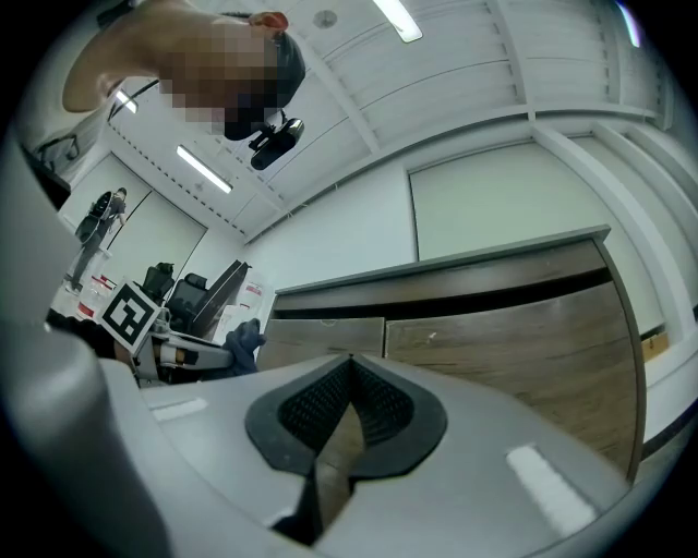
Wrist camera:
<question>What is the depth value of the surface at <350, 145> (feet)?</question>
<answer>5.7</answer>
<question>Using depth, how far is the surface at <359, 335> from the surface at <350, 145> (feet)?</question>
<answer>7.3</answer>
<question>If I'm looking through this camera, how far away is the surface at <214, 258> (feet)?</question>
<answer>9.6</answer>
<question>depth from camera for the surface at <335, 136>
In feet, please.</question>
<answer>5.4</answer>
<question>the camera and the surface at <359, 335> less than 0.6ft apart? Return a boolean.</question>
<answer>false</answer>
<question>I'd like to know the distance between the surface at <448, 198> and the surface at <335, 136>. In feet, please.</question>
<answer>5.0</answer>
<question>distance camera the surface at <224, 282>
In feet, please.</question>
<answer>6.9</answer>
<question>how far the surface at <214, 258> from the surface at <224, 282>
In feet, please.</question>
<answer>4.6</answer>
